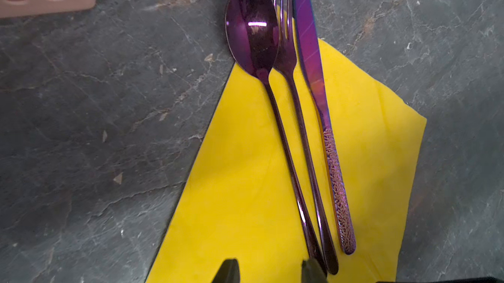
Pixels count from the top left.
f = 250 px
Question: If you had to move the napkin seen at (x=237, y=214) by hand to line it up with the gripper, which sideways direction in the image would you move it?
Answer: right

Question: So, the spoon seen at (x=252, y=25) or the knife seen at (x=307, y=38), which would you say is closer to the gripper's fingertips?
Answer: spoon

Question: In the camera image, which side of the fork seen at (x=285, y=64) is the hand on: right or left?
Answer: left

